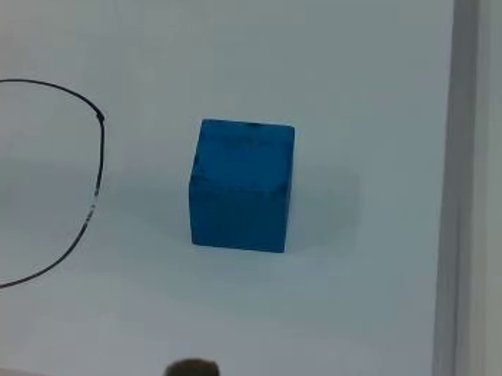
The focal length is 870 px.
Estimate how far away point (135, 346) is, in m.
0.434
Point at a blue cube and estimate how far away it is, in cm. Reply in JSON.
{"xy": [245, 160], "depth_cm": 44.4}
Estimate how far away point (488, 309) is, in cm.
45.1
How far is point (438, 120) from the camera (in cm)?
53.5
